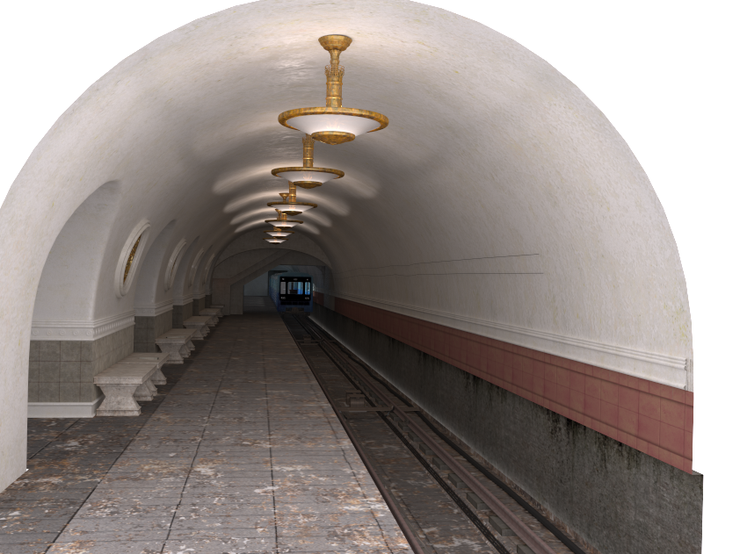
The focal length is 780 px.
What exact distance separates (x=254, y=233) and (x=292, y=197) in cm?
1928

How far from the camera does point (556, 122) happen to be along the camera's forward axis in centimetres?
699

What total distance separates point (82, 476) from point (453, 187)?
20.9 feet

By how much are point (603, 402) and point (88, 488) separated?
5005 millimetres

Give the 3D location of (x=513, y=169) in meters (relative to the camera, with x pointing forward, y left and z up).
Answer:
(8.71, -1.60, 1.20)

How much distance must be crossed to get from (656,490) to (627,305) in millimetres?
1710

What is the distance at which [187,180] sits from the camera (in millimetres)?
12173

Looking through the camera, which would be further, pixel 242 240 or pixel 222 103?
pixel 242 240

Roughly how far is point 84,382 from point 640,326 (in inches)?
264

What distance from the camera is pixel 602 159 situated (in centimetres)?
679

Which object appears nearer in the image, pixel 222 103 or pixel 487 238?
pixel 222 103

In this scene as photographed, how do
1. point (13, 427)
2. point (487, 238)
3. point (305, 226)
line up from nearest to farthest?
1. point (13, 427)
2. point (487, 238)
3. point (305, 226)

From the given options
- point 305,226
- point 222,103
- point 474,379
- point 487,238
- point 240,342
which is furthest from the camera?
point 305,226

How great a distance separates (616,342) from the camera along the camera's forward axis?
25.3 ft

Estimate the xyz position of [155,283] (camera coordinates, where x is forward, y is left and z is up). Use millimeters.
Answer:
(15783, 4362, -125)

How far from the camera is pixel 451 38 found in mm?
6587

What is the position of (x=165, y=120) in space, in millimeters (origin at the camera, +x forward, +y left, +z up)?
(8063, 2116, 1619)

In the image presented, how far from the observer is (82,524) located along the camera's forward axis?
5.64 metres

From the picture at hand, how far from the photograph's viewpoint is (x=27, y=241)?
6511 millimetres

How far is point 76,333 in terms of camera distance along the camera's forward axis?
9.82 meters

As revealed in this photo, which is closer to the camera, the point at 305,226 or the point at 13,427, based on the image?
the point at 13,427

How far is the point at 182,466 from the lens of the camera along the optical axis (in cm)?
742

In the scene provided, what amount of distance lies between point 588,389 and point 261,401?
499 centimetres
